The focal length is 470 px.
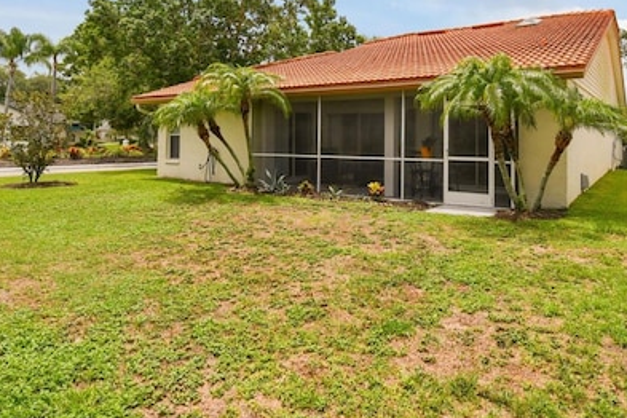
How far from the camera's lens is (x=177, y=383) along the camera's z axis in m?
3.80

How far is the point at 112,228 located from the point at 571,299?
25.0 feet

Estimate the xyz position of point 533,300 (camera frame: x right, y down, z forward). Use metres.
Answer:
(2.37, 0.97, 4.98)

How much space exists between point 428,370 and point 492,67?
603cm

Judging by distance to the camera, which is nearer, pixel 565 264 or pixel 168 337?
pixel 168 337

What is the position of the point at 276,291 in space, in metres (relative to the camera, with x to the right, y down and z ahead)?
(-0.40, 0.92, 5.59)

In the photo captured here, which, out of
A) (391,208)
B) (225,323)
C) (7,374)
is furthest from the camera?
(391,208)

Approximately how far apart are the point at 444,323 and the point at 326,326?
1.14m

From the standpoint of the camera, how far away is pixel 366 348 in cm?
421

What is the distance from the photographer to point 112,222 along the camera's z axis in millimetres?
9535

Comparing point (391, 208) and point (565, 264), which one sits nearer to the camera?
point (565, 264)

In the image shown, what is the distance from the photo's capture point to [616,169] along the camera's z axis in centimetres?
1958

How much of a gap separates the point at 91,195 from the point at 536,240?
443 inches

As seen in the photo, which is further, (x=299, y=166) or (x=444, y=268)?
(x=299, y=166)

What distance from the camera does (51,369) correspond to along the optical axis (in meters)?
4.05

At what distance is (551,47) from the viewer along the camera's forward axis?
33.6ft

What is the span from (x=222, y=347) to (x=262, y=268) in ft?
6.95

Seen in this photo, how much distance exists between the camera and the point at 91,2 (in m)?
23.9

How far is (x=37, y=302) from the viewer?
5.50 metres

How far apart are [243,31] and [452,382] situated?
76.5 ft

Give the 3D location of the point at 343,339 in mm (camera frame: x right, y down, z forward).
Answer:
(292, 1160, 4392)

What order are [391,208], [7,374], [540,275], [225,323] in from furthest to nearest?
[391,208]
[540,275]
[225,323]
[7,374]

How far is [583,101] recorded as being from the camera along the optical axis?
8.05 m
